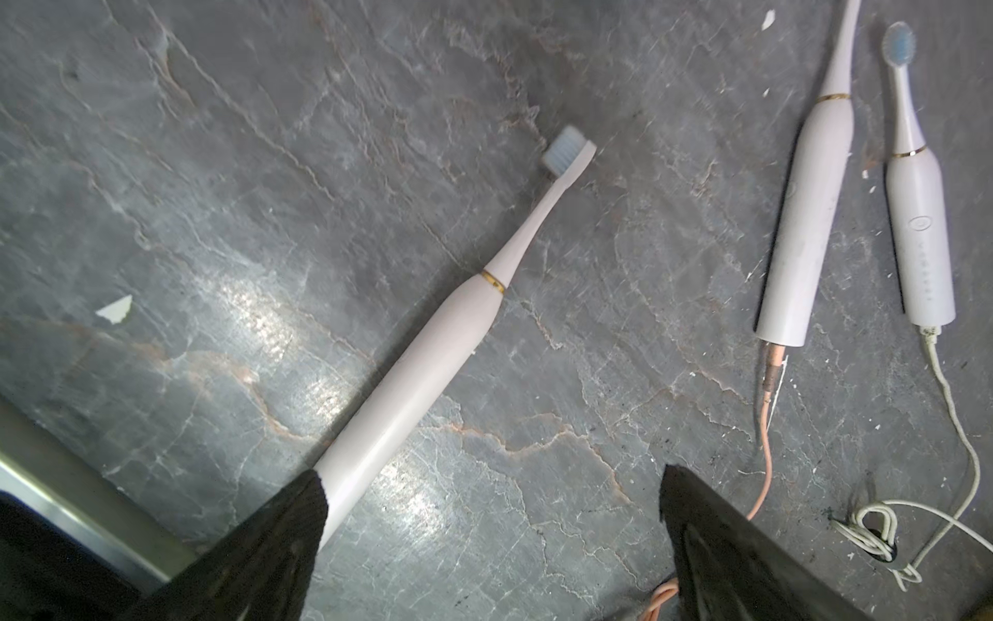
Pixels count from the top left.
(1) Ignoring left-right and up-down, how far ahead of the fingers along the gripper's axis is the white electric toothbrush seen at (391,412), in cm? Answer in JSON.
Solution: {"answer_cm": 4.6}
(2) Is the target, the white electric toothbrush seen at (391,412), left or right of where the fingers are? Answer in JSON.
Solution: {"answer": "left"}
